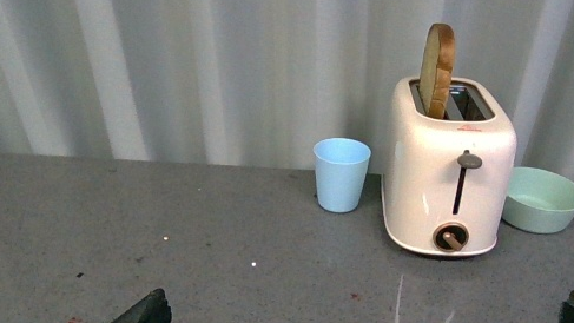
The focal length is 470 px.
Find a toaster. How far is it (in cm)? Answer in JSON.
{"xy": [447, 172], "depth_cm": 50.8}
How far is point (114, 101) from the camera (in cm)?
72.9
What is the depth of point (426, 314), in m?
0.499
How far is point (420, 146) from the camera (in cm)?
50.7
